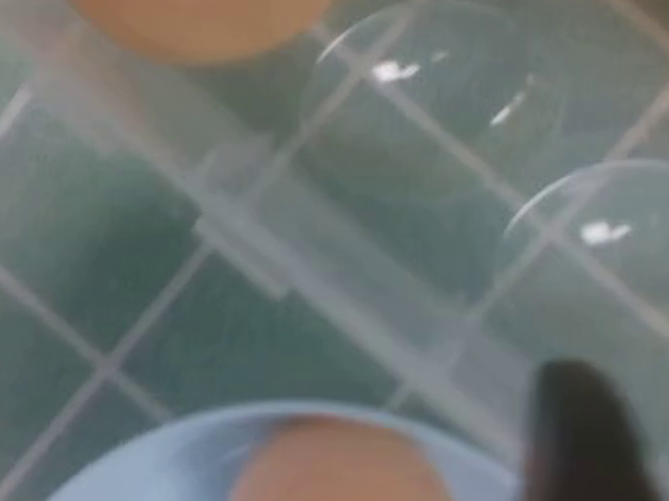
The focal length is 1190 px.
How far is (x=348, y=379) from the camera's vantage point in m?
0.24

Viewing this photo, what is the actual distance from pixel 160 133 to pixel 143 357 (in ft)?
0.15

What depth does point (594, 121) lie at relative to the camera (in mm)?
229

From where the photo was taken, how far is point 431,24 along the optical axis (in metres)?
0.23

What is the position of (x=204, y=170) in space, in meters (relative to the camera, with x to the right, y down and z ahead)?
(-0.026, -0.016, 0.239)

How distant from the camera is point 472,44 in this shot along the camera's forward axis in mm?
231

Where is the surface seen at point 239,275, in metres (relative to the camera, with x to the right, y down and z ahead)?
(-0.019, 0.005, 0.240)

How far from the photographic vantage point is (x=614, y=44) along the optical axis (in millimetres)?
228

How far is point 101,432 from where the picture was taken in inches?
9.75

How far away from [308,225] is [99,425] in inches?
2.40

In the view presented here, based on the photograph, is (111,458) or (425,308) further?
(425,308)

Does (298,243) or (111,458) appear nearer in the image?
(111,458)

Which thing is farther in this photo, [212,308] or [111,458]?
[212,308]

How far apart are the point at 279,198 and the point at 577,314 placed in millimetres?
62

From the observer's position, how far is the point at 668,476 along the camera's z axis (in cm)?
23.5

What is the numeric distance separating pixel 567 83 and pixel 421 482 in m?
0.08

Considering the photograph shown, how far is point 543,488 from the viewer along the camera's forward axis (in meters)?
0.09

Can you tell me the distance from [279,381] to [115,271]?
0.04 meters

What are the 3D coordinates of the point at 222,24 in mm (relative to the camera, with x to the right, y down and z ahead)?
(-19, -39, 201)

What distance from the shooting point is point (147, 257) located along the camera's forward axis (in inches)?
9.55

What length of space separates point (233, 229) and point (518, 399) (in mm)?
65
